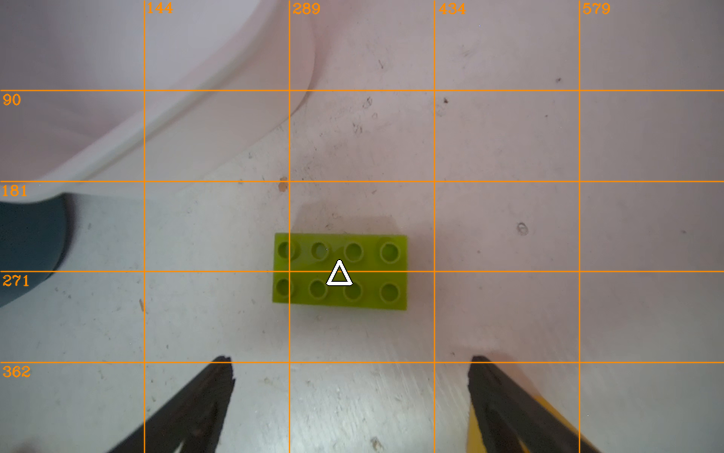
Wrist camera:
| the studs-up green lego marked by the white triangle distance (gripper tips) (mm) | 38 |
